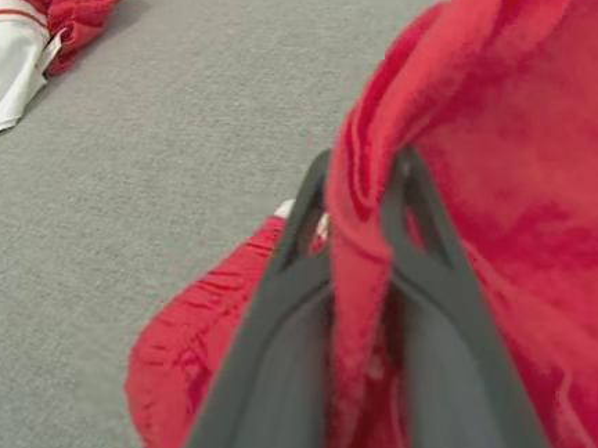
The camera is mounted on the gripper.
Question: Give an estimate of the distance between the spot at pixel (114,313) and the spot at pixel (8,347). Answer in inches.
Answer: About 2.0 in

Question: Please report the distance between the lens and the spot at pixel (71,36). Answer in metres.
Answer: About 0.464 m

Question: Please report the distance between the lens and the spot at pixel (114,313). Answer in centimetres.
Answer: About 29.1 cm

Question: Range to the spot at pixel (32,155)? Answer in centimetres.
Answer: About 40.3 cm

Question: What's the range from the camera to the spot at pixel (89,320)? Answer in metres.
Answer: About 0.295 m

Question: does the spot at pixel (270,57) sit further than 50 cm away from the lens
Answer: No

